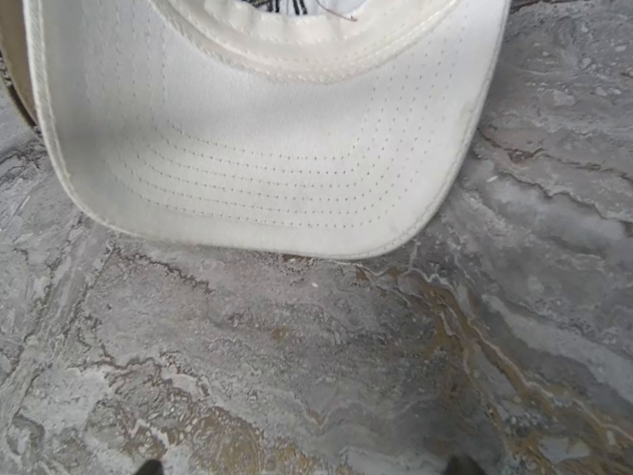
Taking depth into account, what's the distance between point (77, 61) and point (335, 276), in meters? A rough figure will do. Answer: 0.14
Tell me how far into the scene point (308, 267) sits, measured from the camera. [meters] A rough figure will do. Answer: 0.22
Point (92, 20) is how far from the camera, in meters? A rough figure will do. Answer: 0.15
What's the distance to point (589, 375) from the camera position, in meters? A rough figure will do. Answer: 0.17
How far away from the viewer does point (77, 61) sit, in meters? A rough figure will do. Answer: 0.15
